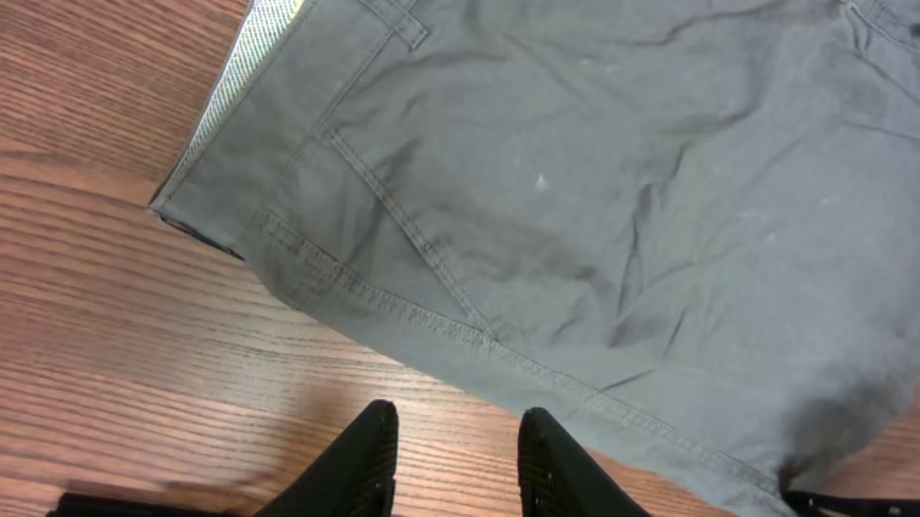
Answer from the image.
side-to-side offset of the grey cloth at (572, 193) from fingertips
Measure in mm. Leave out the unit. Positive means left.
-62

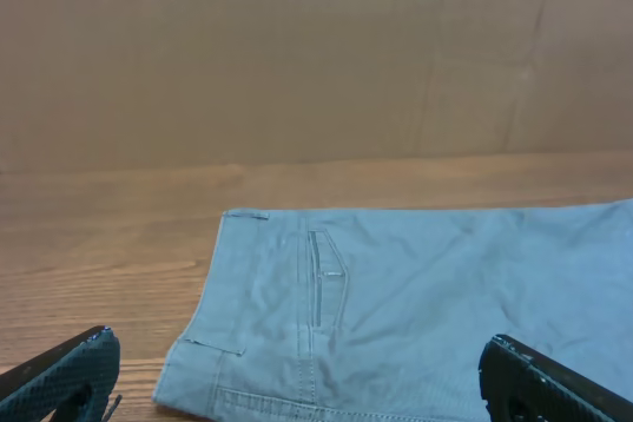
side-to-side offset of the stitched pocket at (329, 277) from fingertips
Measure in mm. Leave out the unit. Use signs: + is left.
-23

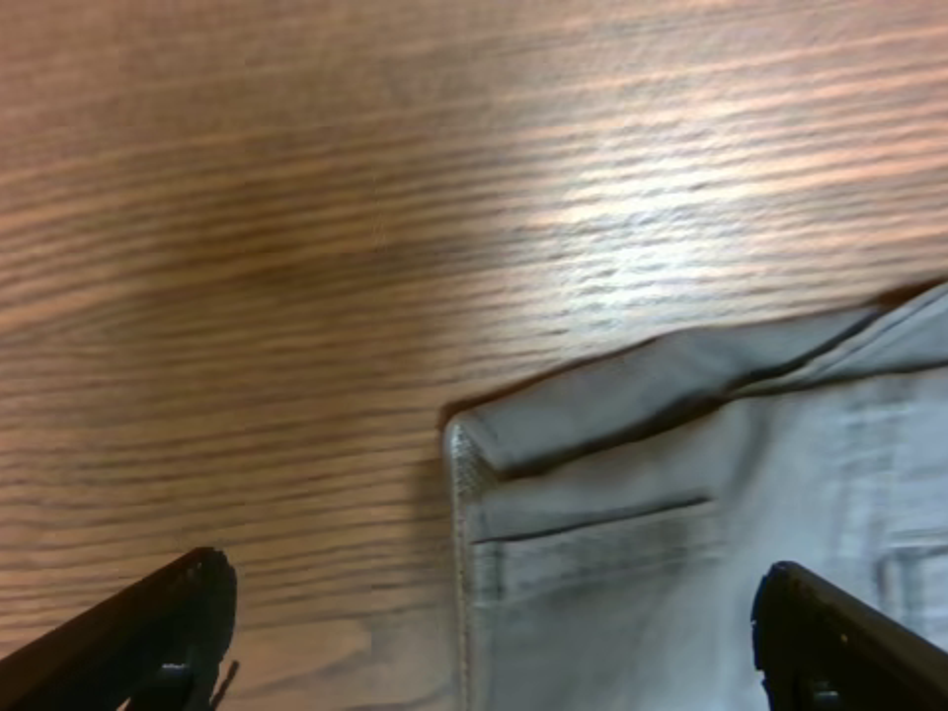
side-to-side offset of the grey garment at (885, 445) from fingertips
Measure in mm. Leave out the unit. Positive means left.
-94

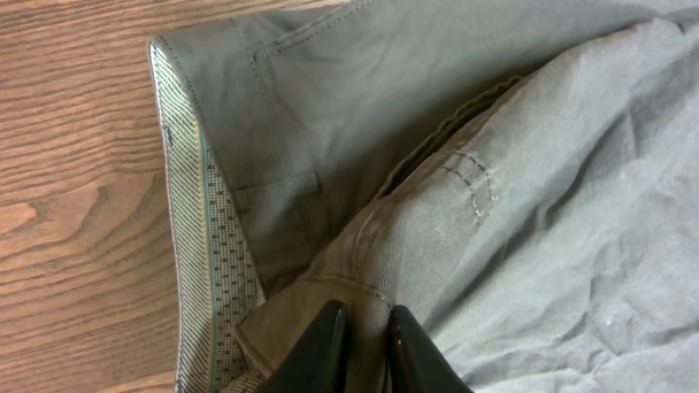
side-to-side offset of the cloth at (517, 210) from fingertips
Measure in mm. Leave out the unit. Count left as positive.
-85

